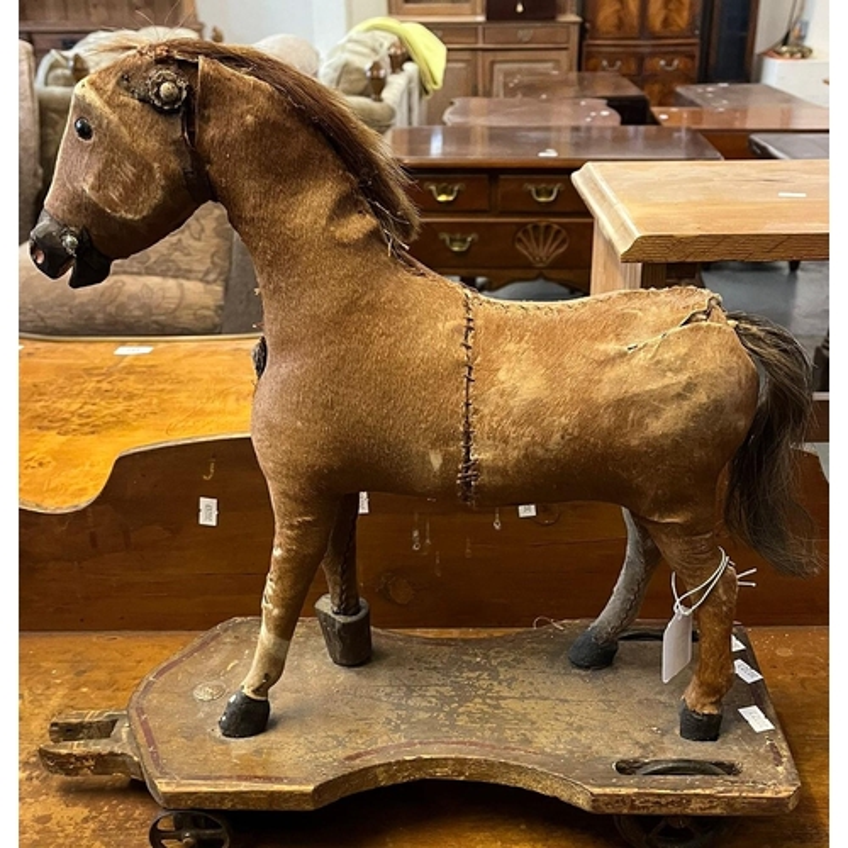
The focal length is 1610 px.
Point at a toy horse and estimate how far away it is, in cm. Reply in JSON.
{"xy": [431, 360], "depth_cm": 99.9}
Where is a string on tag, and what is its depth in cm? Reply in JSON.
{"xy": [701, 587], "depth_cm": 104.4}
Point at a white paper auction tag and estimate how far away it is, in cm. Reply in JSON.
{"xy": [677, 645], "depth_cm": 107.7}
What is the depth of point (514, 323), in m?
1.01
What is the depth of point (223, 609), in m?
1.30
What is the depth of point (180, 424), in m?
1.40
